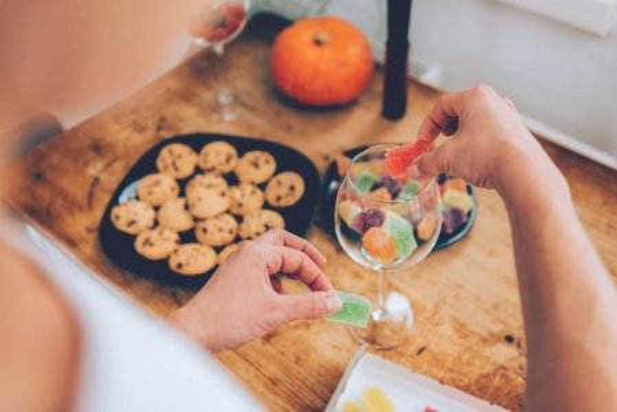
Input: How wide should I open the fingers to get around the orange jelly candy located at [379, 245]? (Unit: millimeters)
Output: 34 mm
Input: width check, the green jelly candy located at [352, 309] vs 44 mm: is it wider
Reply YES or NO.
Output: NO
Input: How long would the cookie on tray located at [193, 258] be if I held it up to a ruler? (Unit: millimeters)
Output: 53 mm
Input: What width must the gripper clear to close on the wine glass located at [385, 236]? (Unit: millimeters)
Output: 91 mm
